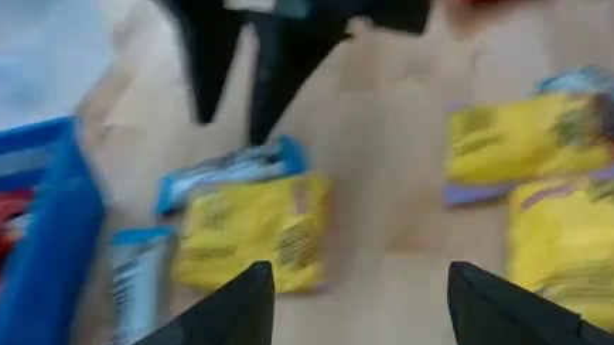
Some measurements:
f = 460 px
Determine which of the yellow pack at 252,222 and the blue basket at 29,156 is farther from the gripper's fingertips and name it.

The blue basket.

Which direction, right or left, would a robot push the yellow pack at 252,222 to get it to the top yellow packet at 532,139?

Right.

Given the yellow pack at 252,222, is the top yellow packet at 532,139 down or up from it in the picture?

Up.

